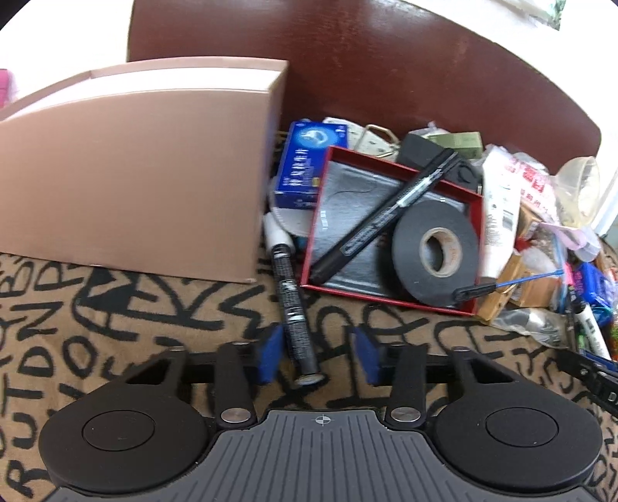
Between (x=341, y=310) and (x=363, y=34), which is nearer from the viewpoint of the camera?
(x=341, y=310)

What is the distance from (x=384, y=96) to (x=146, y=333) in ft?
1.243

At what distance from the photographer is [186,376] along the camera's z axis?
82mm

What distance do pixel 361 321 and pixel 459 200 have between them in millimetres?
131

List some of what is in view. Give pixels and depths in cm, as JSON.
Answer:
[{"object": "black pen", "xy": [292, 308], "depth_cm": 16.5}, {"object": "tan cardboard box", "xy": [147, 170], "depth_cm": 11.7}]

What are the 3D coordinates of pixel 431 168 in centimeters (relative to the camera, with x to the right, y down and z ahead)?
(8.1, -6.8, 19.2)

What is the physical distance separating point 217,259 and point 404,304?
12.7 cm

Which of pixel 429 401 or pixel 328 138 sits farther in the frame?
pixel 328 138

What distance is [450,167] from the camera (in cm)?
19.3

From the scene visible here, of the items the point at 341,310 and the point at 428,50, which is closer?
the point at 341,310

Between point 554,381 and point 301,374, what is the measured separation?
0.219 metres

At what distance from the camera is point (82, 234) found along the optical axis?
0.449ft

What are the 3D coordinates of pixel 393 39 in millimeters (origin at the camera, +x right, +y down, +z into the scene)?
(95, -287, 281)

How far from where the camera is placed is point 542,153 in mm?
384

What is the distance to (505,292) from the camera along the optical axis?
193 mm

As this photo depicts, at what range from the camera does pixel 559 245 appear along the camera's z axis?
0.712 ft

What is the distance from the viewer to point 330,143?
0.252 meters

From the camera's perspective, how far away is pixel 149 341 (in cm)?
14.2
